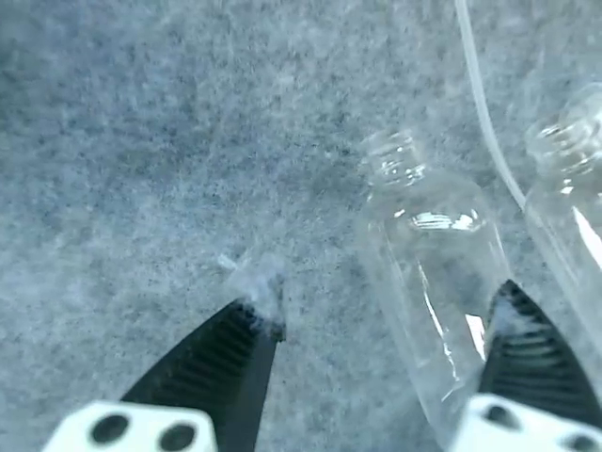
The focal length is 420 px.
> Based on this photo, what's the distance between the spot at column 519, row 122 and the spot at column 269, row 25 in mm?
88 mm.
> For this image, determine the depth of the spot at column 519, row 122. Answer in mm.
143 mm.
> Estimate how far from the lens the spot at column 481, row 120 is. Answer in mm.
141 mm.
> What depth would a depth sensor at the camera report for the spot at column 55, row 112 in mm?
128 mm.
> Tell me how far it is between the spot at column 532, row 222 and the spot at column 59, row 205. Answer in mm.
160 mm.
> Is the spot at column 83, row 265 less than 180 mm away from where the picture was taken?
Yes.
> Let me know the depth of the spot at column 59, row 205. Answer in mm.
135 mm.
